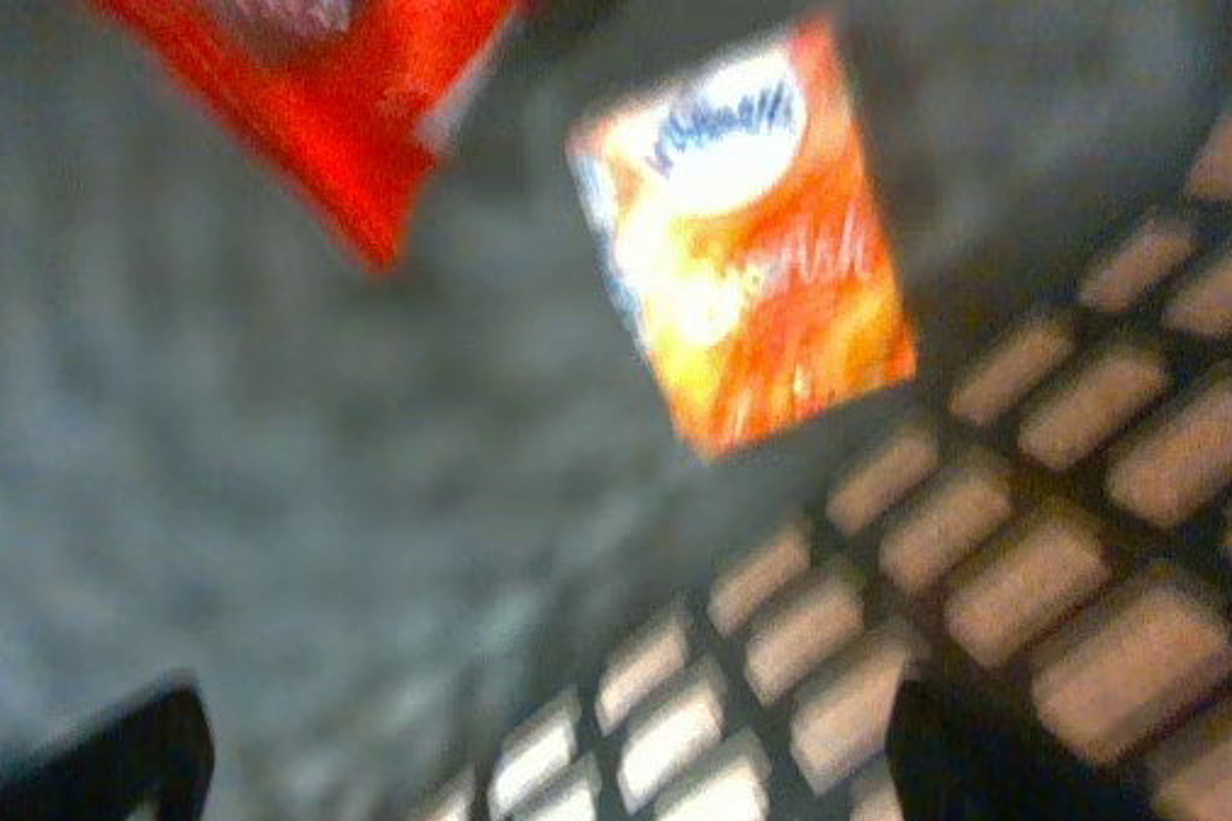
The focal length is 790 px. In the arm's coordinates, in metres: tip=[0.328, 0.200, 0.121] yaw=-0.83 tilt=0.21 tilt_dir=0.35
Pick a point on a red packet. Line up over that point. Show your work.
Red packet: at (349, 108)
Going straight down, the gripper lands at: (518, 466)
Offset right in the picture: about -0.031 m
Offset up in the picture: about 0.077 m
Picture right, in the arm's axes = (cos(yaw), sin(yaw)) = (cos(-0.83), sin(-0.83)) = (0.675, -0.738)
Picture up, in the arm's axes = (-sin(yaw), cos(yaw)) = (0.738, 0.675)
Move = offset right * picture right + offset up * picture up = -0.031 * (0.675, -0.738) + 0.077 * (0.738, 0.675) = (0.036, 0.075) m
Goal = tip + move = (0.328, 0.200) + (0.036, 0.075) = (0.364, 0.275) m
Distance to move = sqrt(0.036^2 + 0.075^2) = 0.083 m
Already lined up (within 0.02 m)? 0.083 >= 0.02, so no
